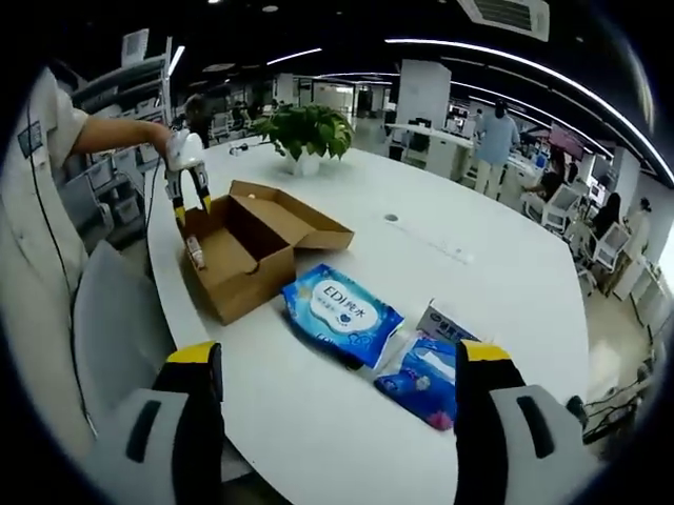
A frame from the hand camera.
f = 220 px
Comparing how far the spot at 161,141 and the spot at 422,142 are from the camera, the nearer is the spot at 161,141.
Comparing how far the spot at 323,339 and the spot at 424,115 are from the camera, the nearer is the spot at 323,339.
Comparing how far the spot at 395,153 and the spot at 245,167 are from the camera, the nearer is the spot at 245,167.
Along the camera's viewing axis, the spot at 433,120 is 4.44 m out.
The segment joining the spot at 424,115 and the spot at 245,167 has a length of 5.24 m.
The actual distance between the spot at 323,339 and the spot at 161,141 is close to 0.47 m.
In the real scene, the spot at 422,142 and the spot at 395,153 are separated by 0.76 m, point to point.
